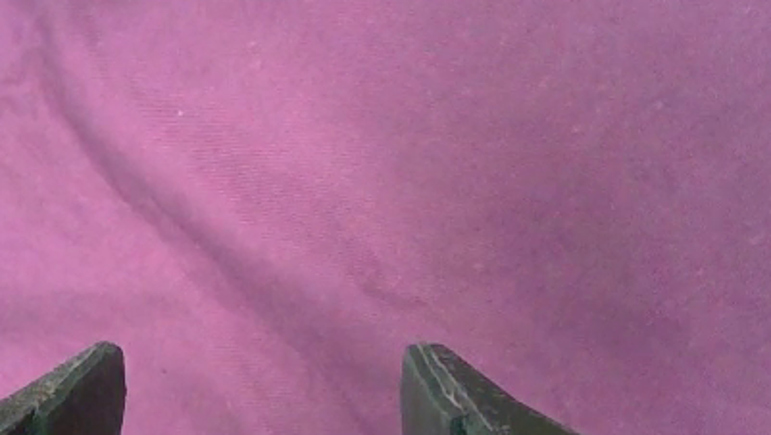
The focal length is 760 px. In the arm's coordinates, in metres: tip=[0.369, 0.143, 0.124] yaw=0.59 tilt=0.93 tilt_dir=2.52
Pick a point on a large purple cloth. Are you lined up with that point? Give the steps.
Large purple cloth: pixel (533, 85)
Going straight down, the gripper lands at: (405, 312)
Error right in the image ≈ 0.040 m
Error up in the image ≈ 0.070 m
Image right, in the arm's axes = (cos(yaw), sin(yaw)) = (cos(0.59), sin(0.59)) = (0.831, 0.556)
Image up, in the arm's axes = (-sin(yaw), cos(yaw)) = (-0.556, 0.831)
Move = error right * image right + error up * image up = 0.040 * (0.831, 0.556) + 0.070 * (-0.556, 0.831) = (-0.006, 0.080) m
Goal = tip + move = (0.369, 0.143) + (-0.006, 0.080) = (0.363, 0.223) m
Length of the move = sqrt((-0.006)^2 + 0.080^2) = 0.080 m
Lined up (within 0.02 m)? 0.080 >= 0.02, so no
